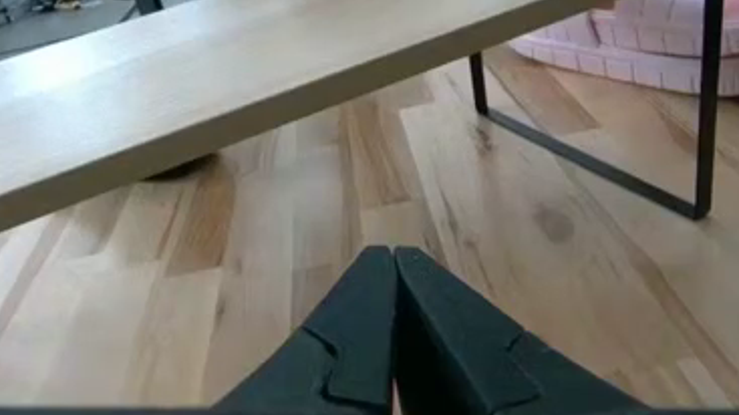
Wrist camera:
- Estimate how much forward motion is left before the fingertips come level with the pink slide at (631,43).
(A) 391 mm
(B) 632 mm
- A
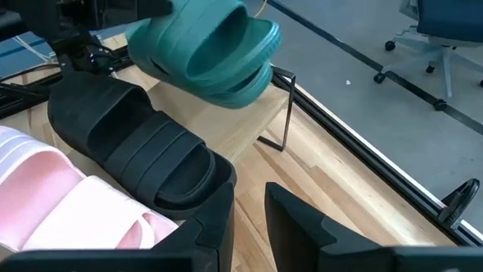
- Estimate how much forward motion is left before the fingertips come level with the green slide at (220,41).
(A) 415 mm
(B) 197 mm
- B
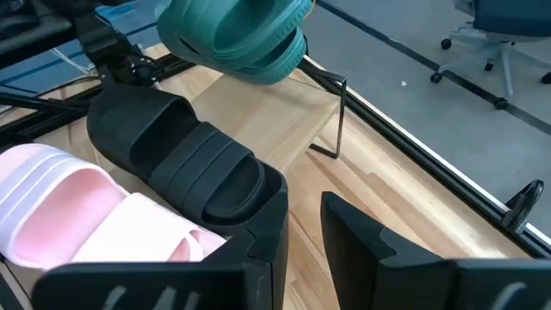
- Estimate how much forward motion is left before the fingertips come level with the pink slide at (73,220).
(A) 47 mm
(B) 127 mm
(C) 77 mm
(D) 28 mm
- B
